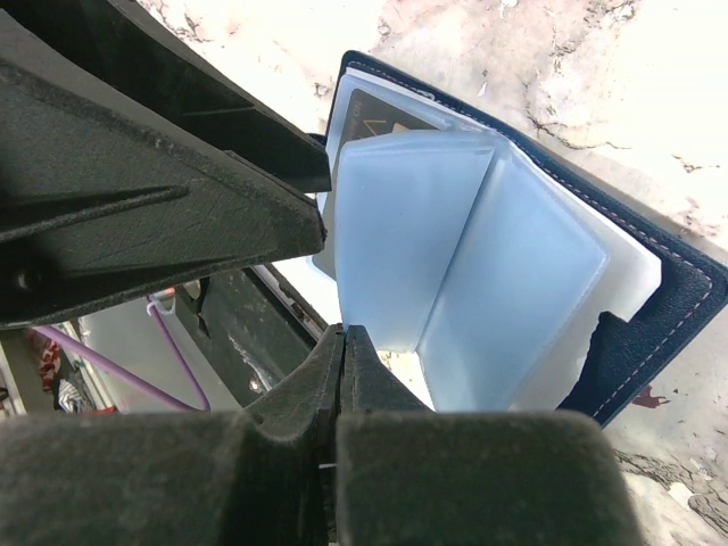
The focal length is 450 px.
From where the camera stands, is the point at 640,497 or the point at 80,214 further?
the point at 640,497

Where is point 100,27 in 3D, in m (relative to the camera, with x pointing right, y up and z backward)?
(-0.074, 0.069, -0.123)

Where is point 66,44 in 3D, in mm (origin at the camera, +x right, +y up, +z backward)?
(-85, 65, -124)

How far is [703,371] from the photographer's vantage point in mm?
127

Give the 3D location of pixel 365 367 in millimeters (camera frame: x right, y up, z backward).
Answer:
(0, -21, -103)

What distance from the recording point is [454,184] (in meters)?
0.137

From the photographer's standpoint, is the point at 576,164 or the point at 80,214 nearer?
the point at 80,214

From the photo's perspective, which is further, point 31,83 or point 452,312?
point 452,312

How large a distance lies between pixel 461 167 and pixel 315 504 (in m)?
0.104

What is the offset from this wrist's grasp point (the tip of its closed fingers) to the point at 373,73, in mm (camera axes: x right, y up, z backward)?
(8, 98, -23)

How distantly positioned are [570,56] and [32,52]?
5.23 inches

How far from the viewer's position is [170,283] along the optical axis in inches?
4.40

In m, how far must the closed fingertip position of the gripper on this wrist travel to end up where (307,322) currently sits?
0.133

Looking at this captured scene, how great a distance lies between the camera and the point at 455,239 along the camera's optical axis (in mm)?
154

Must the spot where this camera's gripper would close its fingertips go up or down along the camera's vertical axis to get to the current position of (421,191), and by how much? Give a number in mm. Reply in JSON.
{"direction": "up", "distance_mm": 45}

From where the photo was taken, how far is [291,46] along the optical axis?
21.3 centimetres

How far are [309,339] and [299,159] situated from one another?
0.158 m

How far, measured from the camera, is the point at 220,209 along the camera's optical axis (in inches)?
4.11

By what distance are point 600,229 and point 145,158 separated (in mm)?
109

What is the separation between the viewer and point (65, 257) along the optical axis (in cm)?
10.6

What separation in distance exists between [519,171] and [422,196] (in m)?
0.029

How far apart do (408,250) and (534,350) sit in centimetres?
5.0

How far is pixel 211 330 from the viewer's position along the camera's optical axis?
374 millimetres

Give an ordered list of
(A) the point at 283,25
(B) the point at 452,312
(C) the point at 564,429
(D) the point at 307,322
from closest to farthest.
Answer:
1. (C) the point at 564,429
2. (B) the point at 452,312
3. (A) the point at 283,25
4. (D) the point at 307,322

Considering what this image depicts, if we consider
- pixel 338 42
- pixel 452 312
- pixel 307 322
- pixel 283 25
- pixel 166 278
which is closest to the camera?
pixel 166 278

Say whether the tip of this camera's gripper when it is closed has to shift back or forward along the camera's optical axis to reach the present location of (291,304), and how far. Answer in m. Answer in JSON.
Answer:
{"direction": "forward", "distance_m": 0.137}

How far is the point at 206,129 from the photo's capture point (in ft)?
0.459
